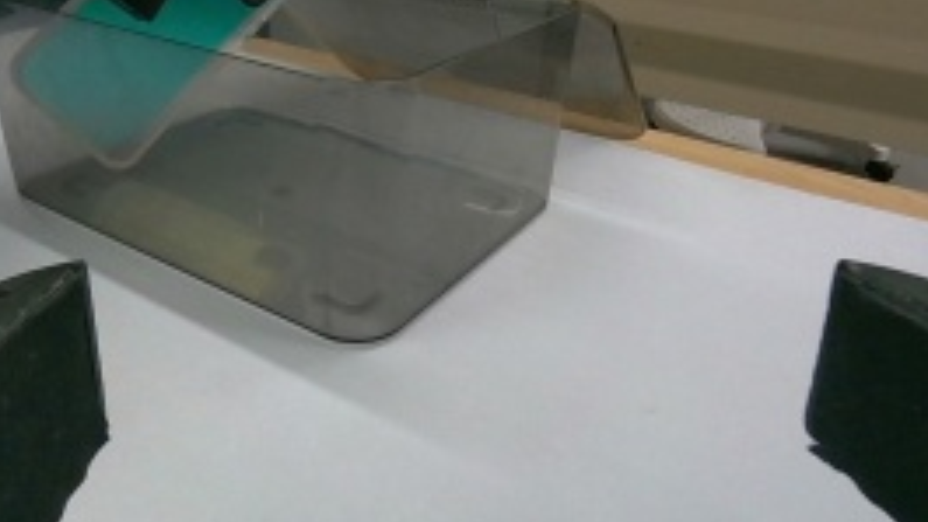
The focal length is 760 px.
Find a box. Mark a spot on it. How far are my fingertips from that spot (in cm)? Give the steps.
Where the fingertips would meet: at (447, 285), depth ≈ 11.2 cm
Box: at (341, 169), depth ≈ 24.0 cm
Forward = object depth - fingertip depth = 24.0 - 11.2 = 12.8 cm
Right of the fingertips ≈ -2.3 cm
Down from the fingertips ≈ -2.9 cm
Straight-line distance = √(forward² + right² + down²) = √(12.8² + (-2.3)² + (-2.9)²) = 13.3 cm
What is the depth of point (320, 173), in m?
0.244
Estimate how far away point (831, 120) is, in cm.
132.7
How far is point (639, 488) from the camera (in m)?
0.220
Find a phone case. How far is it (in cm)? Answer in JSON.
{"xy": [106, 78], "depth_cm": 28.9}
